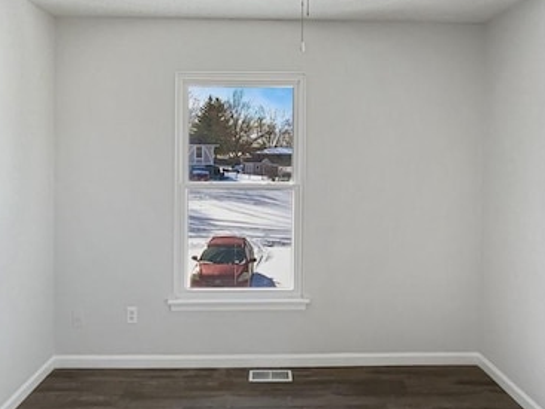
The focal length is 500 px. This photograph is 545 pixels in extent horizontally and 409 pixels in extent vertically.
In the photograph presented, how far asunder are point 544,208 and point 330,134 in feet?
4.61

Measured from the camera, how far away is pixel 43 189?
10.8 feet

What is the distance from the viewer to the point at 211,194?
3.58 meters

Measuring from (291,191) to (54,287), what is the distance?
1788 millimetres

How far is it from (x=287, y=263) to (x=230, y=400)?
1006 millimetres

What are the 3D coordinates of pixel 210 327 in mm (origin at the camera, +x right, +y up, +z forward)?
(-442, -869, 3570)

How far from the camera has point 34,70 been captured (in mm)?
3118

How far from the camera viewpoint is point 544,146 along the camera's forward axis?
2.80 meters

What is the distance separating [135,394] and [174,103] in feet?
6.26

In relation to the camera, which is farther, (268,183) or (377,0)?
(268,183)

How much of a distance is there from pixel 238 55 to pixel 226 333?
1.95 meters

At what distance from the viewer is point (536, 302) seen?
2.89 meters

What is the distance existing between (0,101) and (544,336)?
3.28 meters

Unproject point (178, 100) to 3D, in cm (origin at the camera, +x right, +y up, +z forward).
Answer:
(-65, 72, 345)

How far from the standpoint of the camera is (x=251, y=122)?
3539mm

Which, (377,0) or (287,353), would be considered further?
(287,353)

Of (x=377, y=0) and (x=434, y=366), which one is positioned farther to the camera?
(x=434, y=366)

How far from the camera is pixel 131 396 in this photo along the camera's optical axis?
10.2ft

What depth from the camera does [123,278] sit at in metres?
3.51

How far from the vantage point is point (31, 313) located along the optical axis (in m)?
3.19

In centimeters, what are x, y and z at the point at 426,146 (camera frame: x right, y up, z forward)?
(109, 41, 353)
